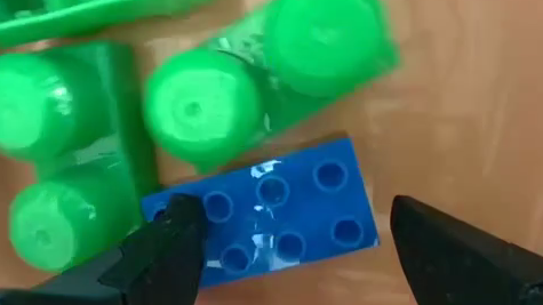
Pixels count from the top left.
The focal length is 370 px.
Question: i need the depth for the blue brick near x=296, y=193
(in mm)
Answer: Its depth is about 94 millimetres.

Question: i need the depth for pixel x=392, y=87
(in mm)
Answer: Its depth is about 105 millimetres.

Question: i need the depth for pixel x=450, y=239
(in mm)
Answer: Its depth is about 78 millimetres.

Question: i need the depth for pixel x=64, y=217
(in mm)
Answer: Its depth is about 87 millimetres.

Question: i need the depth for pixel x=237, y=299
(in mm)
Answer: Its depth is about 126 millimetres.

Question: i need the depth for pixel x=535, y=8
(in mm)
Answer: Its depth is about 97 millimetres.

